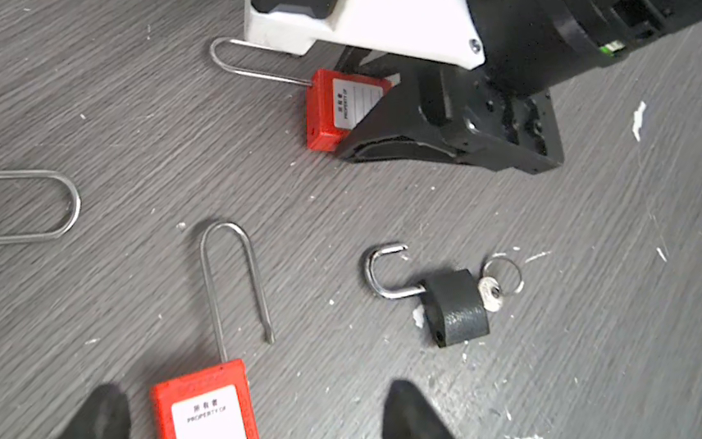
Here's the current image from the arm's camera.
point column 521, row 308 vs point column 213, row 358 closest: Point column 213, row 358
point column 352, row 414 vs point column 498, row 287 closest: Point column 352, row 414
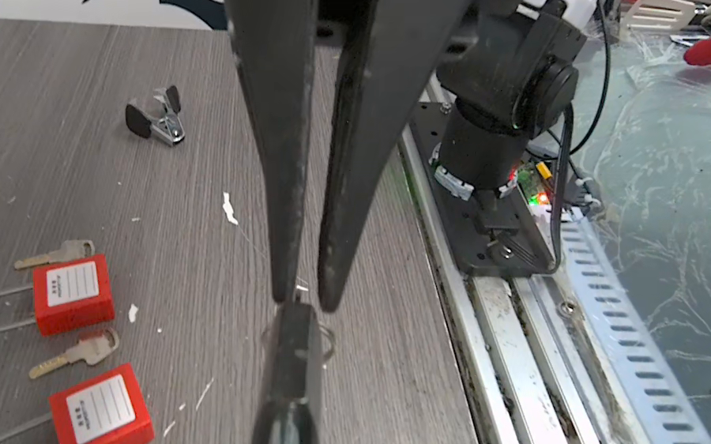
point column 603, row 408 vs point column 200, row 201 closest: Point column 603, row 408
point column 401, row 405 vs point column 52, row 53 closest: Point column 401, row 405
